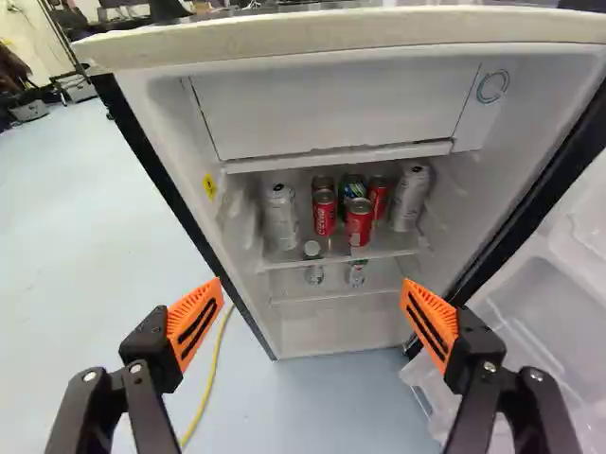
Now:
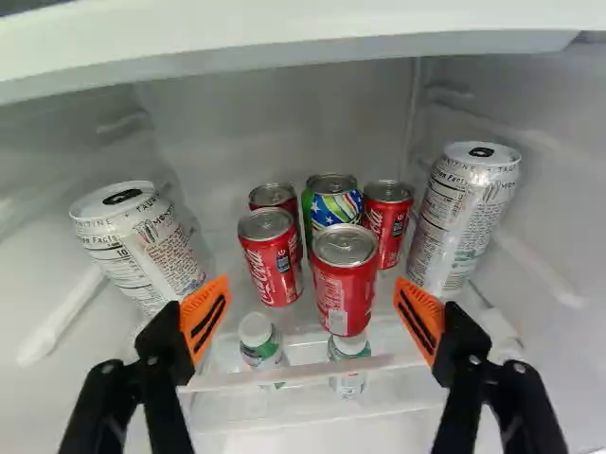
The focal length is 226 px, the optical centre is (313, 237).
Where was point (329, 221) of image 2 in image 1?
[353, 196]
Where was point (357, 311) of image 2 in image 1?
[364, 234]
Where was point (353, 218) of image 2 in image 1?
[363, 194]
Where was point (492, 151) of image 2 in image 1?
[421, 168]
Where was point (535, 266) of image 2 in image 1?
[435, 216]
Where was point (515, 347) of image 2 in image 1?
[428, 250]
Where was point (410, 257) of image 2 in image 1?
[389, 215]
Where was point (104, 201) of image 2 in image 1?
[274, 189]
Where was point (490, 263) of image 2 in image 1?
[423, 216]
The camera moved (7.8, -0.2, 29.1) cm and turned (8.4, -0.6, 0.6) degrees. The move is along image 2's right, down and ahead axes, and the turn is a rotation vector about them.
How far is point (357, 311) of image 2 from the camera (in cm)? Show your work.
In image 1: (364, 234)
Lens distortion: small
With the camera's turn undone = (364, 234) rotated by (-8.4, 0.6, -0.6) degrees = (367, 267)
Disparity in y = 267 - 311 = -44 px
Pixels from centre = 267 - 237 = 30 px
Depth = (focal length * move down - pixels from centre * move ahead) / disparity = (226 * (-0.2) - 30 * 29.1) / (-44) = (-45.2 - 873) / (-44) = -918.2 / (-44) = 20.9 cm
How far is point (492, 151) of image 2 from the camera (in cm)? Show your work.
In image 1: (421, 168)
Lens distortion: small
With the camera's turn undone = (421, 168) rotated by (-8.4, 0.6, -0.6) degrees = (420, 202)
Disparity in x = 420 - 492 = -72 px
Pixels from centre = 420 - 313 = 107 px
Depth = (focal length * move right - pixels from centre * move ahead) / disparity = (226 * 7.8 - 107 * 29.1) / (-72) = (1762.8 - 3113.7) / (-72) = -1350.9 / (-72) = 18.8 cm
